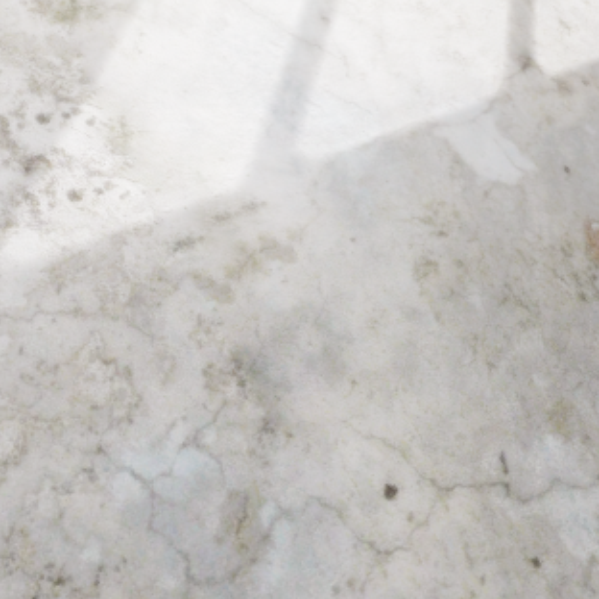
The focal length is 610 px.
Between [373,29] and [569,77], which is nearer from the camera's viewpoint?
[373,29]

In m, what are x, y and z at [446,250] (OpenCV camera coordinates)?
(0.47, -0.18, 2.15)

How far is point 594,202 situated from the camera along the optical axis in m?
2.51

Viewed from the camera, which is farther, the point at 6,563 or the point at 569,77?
the point at 569,77

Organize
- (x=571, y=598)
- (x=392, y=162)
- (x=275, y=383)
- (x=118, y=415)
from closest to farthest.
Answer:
1. (x=118, y=415)
2. (x=275, y=383)
3. (x=571, y=598)
4. (x=392, y=162)

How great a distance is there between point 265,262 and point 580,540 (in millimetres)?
1138

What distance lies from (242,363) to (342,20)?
1.49 m

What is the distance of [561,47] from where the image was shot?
283cm

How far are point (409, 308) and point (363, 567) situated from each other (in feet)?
2.40

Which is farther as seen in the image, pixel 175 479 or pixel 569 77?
pixel 569 77

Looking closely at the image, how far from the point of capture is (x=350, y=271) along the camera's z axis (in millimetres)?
1972

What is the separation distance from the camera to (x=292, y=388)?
176cm

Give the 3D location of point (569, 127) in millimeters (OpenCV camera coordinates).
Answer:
(1080, -728, 2631)

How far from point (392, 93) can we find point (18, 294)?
5.11 feet

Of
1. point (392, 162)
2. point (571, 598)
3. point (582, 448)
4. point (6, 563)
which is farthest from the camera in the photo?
point (392, 162)

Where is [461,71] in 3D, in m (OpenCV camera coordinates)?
(0.65, -0.95, 2.52)

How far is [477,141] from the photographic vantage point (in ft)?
7.88

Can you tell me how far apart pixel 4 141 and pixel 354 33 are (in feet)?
4.71

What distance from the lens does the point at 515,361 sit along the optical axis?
2.09m

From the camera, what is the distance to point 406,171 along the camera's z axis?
221cm

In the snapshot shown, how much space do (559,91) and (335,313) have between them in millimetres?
1584

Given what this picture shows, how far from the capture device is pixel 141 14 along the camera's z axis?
6.60ft

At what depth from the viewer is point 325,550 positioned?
1.66 meters
